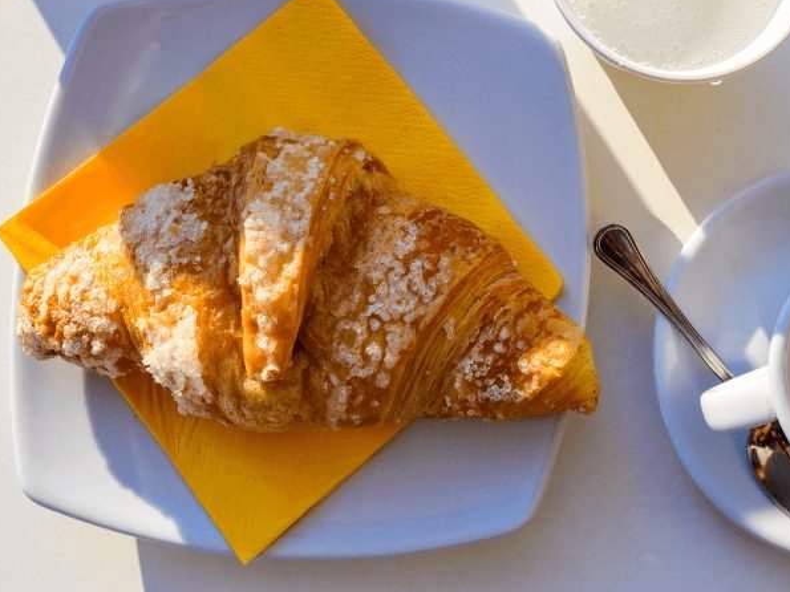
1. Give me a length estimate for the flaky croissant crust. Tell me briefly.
The real-world length of the flaky croissant crust comes to approximately 158 mm.
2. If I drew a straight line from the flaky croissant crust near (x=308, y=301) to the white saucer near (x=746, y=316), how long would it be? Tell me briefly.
From the flaky croissant crust near (x=308, y=301) to the white saucer near (x=746, y=316) it is 134 mm.
